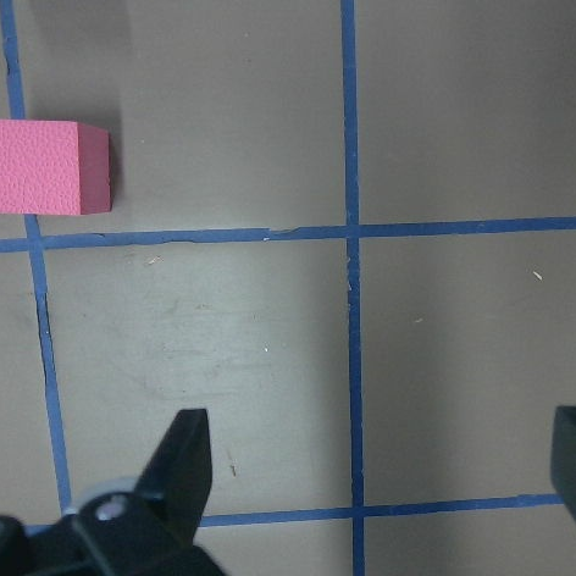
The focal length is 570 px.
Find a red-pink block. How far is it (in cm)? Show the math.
Pixel: (43, 166)
Endpoints: (45, 121), (45, 214)
Span in pixels = 214 - 121 = 93 px
Physical span ≈ 5.8 cm
Distance = focal length × physical span / span in pixels = 570 × 5.8 / 93 = 35.5 cm
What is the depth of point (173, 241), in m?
0.43
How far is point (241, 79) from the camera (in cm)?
41.6
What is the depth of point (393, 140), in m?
0.43
